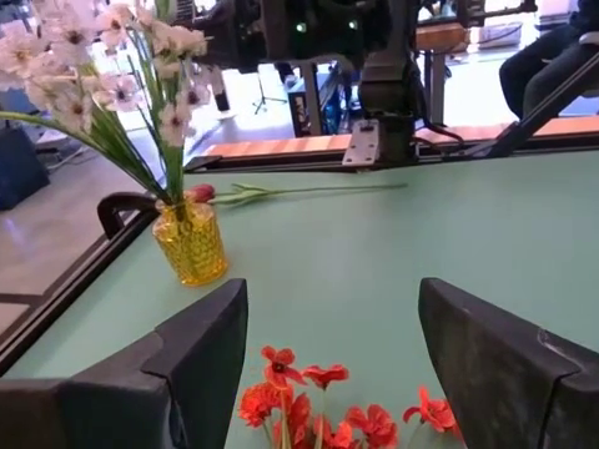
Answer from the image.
Question: how much further back is the yellow vase at [190, 243] compared to point [210, 57]
(Unit: mm) Tell me briefly.
Answer: Just about 75 millimeters.

Question: Please compare point [45, 294] and point [248, 366] and say which is nearer to the camera. Tell me briefly.
Answer: That would be point [248, 366].

Question: Range to point [308, 139]? (Unit: mm) Tell me briefly.
Answer: Estimated at 803 millimeters.

Question: Is the separation between point [391, 82] and the camera under 300 millimeters?
Answer: no

Question: How far away does point [58, 308] sit from the point where this was shot? (Unit: mm) Tell me briefly.
Answer: Point [58, 308] sits about 461 millimeters away.

